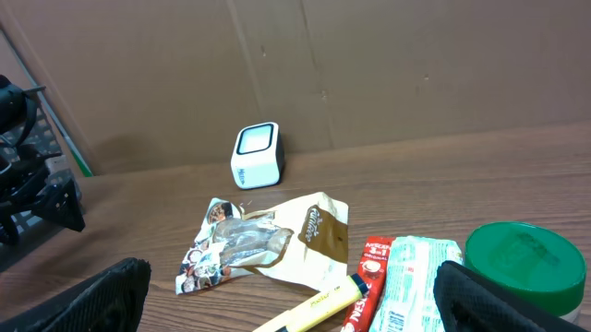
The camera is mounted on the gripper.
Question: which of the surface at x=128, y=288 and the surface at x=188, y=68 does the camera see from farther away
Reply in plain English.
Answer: Between the surface at x=128, y=288 and the surface at x=188, y=68, the one lying at greater depth is the surface at x=188, y=68.

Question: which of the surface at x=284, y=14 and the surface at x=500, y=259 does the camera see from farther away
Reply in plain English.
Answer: Between the surface at x=284, y=14 and the surface at x=500, y=259, the one lying at greater depth is the surface at x=284, y=14.

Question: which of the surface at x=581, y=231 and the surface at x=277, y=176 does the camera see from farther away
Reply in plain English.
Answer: Between the surface at x=581, y=231 and the surface at x=277, y=176, the one lying at greater depth is the surface at x=277, y=176.

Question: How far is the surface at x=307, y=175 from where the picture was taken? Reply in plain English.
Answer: The distance from the camera to the surface at x=307, y=175 is 57 centimetres.

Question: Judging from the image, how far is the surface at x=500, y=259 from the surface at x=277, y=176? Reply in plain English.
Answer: The estimated distance from the surface at x=277, y=176 to the surface at x=500, y=259 is 41 centimetres.

